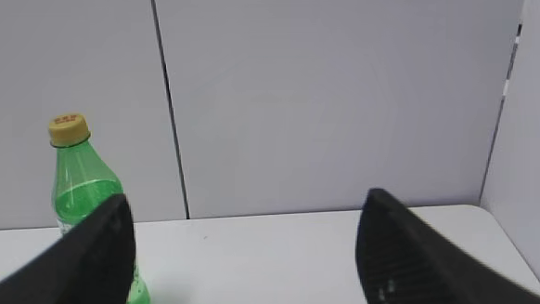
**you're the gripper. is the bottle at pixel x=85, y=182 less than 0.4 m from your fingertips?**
yep

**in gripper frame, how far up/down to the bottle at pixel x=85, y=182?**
down 0.108 m

